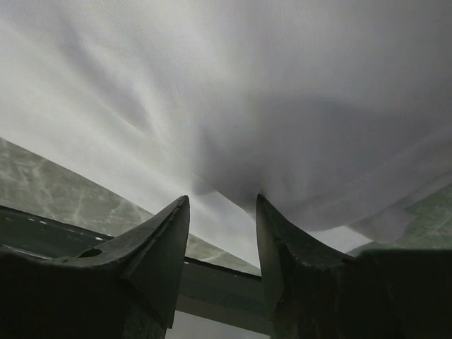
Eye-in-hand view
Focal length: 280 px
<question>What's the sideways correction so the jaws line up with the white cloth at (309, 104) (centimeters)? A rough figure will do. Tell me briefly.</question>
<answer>For the white cloth at (309, 104): 4 cm right.</answer>
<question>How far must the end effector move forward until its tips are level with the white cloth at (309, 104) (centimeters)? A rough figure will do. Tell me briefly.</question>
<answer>Roughly 1 cm ahead of the tips.</answer>
